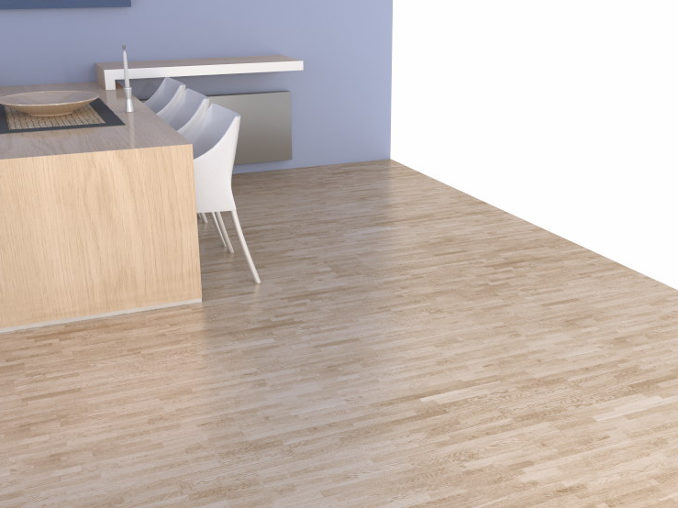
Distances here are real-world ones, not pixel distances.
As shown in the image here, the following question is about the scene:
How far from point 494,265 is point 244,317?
4.41 feet

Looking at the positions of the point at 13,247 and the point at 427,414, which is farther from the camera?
the point at 13,247

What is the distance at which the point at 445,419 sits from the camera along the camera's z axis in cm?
269

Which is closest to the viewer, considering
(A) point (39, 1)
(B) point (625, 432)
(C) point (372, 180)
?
(B) point (625, 432)

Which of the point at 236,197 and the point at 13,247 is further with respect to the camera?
the point at 236,197

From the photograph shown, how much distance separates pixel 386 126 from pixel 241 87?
1.21 m

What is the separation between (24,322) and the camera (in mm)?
3377

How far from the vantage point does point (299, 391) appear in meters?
2.87

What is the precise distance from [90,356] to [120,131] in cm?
110

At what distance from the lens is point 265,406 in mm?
2771

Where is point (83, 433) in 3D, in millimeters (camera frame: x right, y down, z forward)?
(-821, 575, 2617)

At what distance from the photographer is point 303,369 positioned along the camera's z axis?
119 inches

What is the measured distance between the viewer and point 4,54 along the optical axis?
516 cm

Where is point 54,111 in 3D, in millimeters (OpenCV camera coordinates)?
(-1405, -705, 4015)

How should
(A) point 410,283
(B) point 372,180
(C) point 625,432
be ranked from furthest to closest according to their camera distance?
(B) point 372,180 > (A) point 410,283 > (C) point 625,432

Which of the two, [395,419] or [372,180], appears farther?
[372,180]

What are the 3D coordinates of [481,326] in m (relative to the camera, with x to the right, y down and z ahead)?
(0.59, 0.30, 3.38)

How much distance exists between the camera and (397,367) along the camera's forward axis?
3041mm

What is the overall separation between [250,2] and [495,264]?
9.06ft

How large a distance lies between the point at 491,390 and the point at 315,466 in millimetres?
763

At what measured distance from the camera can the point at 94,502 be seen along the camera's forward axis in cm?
228

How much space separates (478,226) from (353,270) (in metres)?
1.02

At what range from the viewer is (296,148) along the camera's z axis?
6.11m
